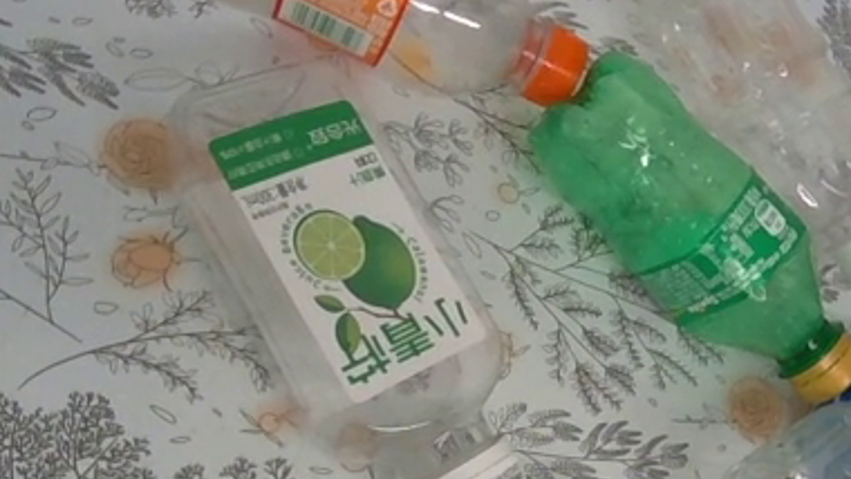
> If the left half of the photo were blacked out, could you still see the green bottle located at column 717, row 249?
Yes
> If this shot were printed on clear film and looked at from the front, would the green bottle located at column 717, row 249 appear on the left or right of the lime-labelled bottle located at column 379, row 330?
Right
